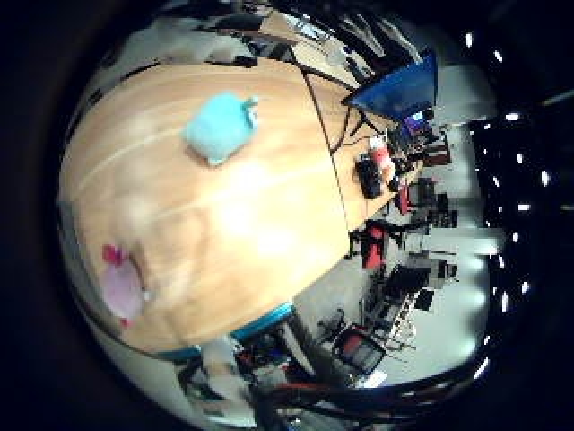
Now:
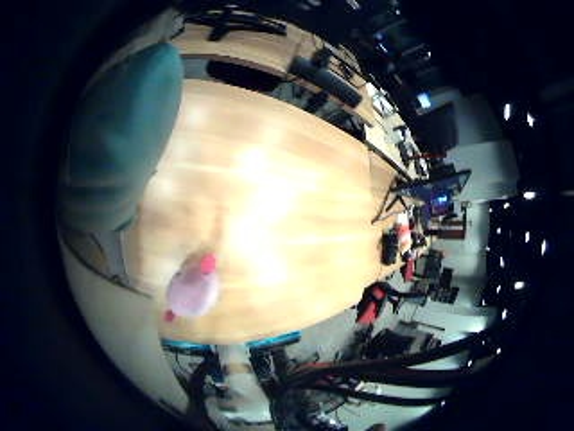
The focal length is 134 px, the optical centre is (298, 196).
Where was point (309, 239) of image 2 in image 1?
[227, 190]
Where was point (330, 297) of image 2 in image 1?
[300, 258]
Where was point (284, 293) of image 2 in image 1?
[223, 271]
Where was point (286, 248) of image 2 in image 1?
[196, 212]
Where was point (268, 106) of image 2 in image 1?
[151, 73]
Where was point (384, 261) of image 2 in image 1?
[366, 195]
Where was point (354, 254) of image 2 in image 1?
[313, 193]
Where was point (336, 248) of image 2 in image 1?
[279, 192]
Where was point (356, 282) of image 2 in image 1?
[332, 229]
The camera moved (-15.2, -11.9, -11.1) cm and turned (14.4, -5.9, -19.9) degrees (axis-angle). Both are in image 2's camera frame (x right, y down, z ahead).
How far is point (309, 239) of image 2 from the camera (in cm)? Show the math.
In image 1: (227, 190)
Lens distortion: too large to triangulate
Depth ≈ 38.6 cm
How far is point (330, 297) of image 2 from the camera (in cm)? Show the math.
In image 1: (300, 258)
Lens distortion: too large to triangulate
Depth ≈ 40.9 cm
